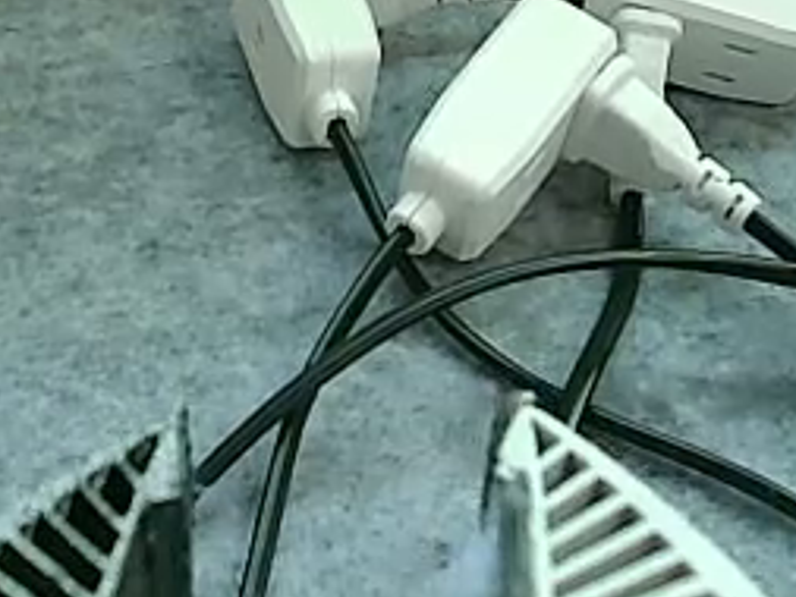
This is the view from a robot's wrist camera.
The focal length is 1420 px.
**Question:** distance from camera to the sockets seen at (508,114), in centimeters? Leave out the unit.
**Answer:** 28.1

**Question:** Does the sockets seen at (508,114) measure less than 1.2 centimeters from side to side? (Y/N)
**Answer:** N.

